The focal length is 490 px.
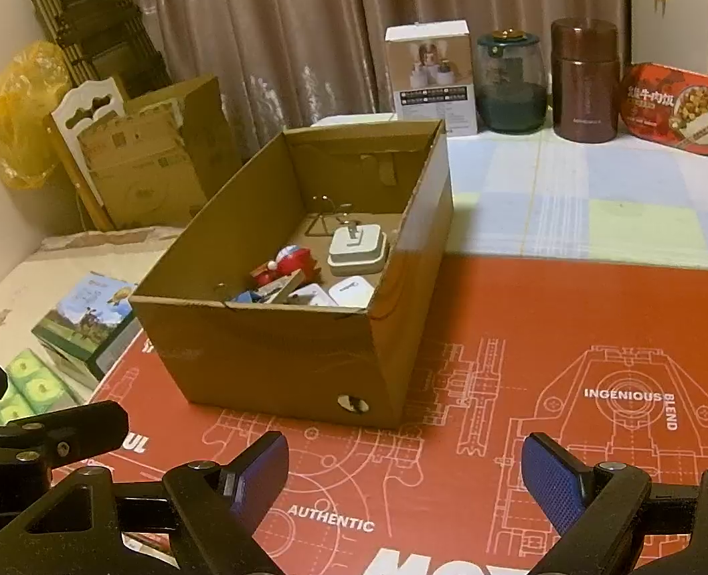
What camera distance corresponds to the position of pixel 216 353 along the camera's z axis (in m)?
0.40

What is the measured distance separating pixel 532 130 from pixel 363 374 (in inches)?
24.26

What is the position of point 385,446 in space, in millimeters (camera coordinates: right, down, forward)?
(24, 127, 387)

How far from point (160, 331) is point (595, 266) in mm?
441

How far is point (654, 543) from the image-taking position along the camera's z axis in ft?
0.79

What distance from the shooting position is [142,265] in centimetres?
128.3

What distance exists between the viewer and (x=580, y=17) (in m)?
1.38

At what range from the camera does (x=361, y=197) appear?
658 millimetres

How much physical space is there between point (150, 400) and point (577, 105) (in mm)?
727

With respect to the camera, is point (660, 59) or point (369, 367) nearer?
point (369, 367)

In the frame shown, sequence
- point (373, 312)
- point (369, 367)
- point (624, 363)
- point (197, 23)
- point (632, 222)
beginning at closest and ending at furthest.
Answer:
1. point (373, 312)
2. point (369, 367)
3. point (624, 363)
4. point (632, 222)
5. point (197, 23)

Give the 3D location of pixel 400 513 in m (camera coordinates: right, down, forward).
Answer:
(0.031, 0.163, 0.337)

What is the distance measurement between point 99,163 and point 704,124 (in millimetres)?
1557

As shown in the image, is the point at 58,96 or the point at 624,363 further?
the point at 58,96

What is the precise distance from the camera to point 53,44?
1.39m

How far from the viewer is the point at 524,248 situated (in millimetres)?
549

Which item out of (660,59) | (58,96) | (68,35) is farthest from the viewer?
(68,35)

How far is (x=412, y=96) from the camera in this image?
2.569ft

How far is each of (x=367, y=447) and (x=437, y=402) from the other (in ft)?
0.23

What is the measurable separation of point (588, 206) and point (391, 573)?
1.651 feet

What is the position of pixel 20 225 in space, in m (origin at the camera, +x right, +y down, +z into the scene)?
(-1.229, -0.243, 1.533)

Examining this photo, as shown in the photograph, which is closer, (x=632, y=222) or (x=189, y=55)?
(x=632, y=222)

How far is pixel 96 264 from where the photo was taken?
4.465ft
